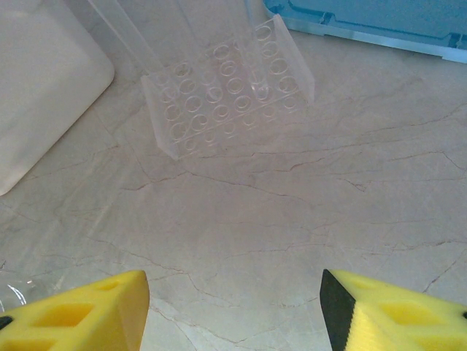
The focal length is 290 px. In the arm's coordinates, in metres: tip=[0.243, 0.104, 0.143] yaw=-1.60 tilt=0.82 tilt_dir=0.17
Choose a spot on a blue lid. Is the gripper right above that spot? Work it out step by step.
Blue lid: pixel (422, 25)
Where the gripper would land: (271, 281)
Gap right in the picture ≈ 0.140 m
Gap up in the picture ≈ 0.200 m
Picture right, in the arm's axes = (cos(yaw), sin(yaw)) = (cos(-1.60), sin(-1.60)) = (-0.029, -1.000)
Picture up, in the arm's axes = (-sin(yaw), cos(yaw)) = (1.000, -0.029)
Move = gap right × picture right + gap up × picture up = 0.140 × (-0.029, -1.000) + 0.200 × (1.000, -0.029) = (0.196, -0.146) m
Target = tip + move = (0.243, 0.104) + (0.196, -0.146) = (0.439, -0.042) m
Length of the move = √(0.196² + (-0.146)²) = 0.244 m
Lined up (within 0.02 m)? 0.244 ≥ 0.02, so no
